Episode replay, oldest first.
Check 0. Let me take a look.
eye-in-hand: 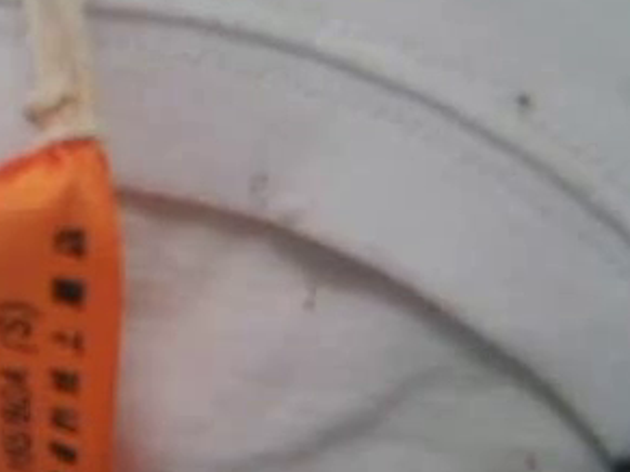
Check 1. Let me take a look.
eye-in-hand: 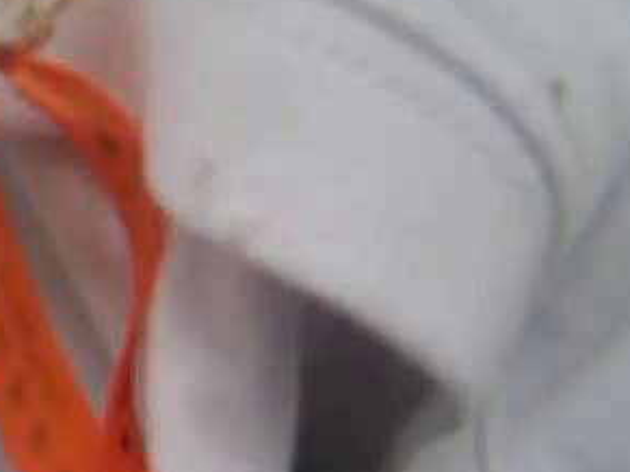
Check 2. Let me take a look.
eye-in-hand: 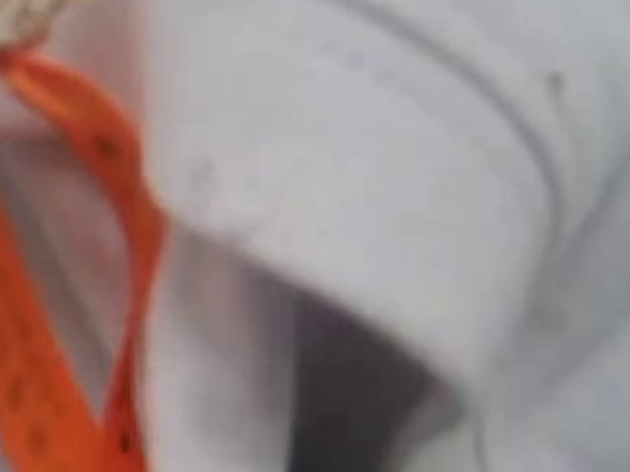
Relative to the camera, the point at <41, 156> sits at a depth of 10.1 centimetres.
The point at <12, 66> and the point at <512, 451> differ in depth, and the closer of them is the point at <12, 66>.
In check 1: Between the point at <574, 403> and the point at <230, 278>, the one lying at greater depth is the point at <574, 403>.
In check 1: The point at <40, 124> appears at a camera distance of 9.9 centimetres.
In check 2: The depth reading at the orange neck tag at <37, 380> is 10.0 centimetres.
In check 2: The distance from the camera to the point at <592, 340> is 12.1 centimetres.
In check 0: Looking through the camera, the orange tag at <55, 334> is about 10.6 centimetres away.
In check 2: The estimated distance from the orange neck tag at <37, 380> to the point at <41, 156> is 2.2 centimetres.
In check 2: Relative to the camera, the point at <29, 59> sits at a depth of 9.6 centimetres.
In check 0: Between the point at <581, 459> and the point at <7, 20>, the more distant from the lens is the point at <581, 459>.
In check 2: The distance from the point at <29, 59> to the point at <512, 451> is 6.9 centimetres.
